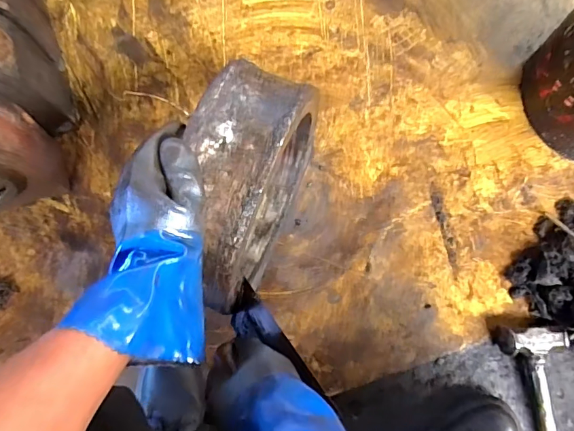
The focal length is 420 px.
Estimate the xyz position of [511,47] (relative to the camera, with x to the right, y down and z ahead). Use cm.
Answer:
(41.8, -31.1, 76.4)

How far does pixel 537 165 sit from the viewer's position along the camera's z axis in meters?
0.716

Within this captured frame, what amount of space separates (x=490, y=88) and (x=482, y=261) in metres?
0.317

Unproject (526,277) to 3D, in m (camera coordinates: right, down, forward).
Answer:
(0.386, 0.100, 0.663)

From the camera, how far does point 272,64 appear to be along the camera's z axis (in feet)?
2.489

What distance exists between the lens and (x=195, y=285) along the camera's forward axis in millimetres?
381

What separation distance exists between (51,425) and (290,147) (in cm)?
46.0

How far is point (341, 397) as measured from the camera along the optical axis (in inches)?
25.96

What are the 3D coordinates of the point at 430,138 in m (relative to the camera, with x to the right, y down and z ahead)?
(0.253, -0.136, 0.729)

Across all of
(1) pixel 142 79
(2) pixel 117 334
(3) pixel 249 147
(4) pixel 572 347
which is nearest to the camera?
(2) pixel 117 334

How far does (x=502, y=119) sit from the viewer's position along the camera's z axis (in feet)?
2.411

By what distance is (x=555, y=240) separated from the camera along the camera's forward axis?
673 millimetres

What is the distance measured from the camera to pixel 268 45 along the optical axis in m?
0.766

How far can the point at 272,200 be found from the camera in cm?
65.8

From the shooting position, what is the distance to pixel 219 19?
77.9 cm

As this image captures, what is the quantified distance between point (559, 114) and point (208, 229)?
1.950 ft

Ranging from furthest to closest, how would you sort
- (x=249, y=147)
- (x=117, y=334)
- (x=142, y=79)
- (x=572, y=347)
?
(x=142, y=79)
(x=572, y=347)
(x=249, y=147)
(x=117, y=334)

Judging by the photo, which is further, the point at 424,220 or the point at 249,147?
the point at 424,220

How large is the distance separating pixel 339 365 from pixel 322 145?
36.8cm

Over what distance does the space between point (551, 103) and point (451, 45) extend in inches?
8.17

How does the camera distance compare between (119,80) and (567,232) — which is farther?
(119,80)

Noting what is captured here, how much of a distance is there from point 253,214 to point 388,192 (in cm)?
37.8

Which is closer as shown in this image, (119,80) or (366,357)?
(366,357)
